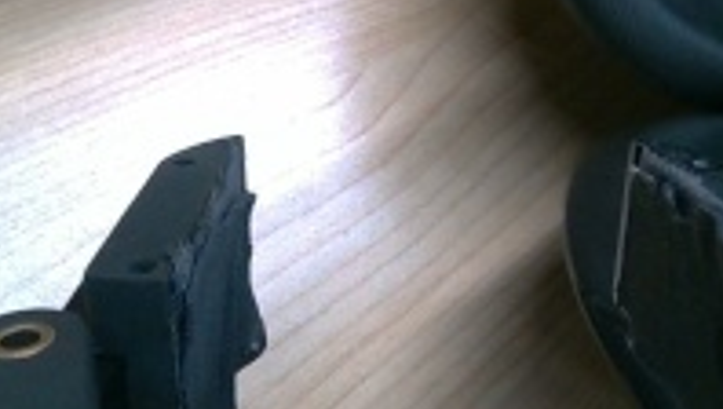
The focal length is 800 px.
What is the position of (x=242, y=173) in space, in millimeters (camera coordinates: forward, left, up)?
(105, 16, 4)

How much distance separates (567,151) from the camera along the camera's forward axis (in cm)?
20.9

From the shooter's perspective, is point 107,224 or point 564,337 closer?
point 107,224

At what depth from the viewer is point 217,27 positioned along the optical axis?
18.0 cm

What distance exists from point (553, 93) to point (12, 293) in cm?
14.3

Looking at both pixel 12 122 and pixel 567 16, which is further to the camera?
pixel 567 16

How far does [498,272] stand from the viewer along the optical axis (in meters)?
0.187

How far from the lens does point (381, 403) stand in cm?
16.4

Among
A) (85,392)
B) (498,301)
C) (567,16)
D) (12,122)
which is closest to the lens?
(85,392)

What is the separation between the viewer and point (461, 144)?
19.6cm

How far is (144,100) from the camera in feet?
0.545

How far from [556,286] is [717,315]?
110 mm

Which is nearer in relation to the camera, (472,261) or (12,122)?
(12,122)

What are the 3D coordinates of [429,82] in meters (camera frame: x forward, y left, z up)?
(0.198, -0.017, 0.031)

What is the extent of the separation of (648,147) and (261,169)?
0.090 m

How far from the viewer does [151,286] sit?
72 millimetres

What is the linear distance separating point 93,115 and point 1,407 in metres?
0.108

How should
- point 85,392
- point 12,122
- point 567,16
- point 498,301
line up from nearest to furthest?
point 85,392 < point 12,122 < point 498,301 < point 567,16

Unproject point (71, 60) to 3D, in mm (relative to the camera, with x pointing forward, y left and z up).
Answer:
(163, 60, 30)

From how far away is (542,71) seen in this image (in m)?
0.216

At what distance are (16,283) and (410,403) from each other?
8.1cm

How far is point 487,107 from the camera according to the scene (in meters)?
0.203

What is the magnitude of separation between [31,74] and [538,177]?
121 mm
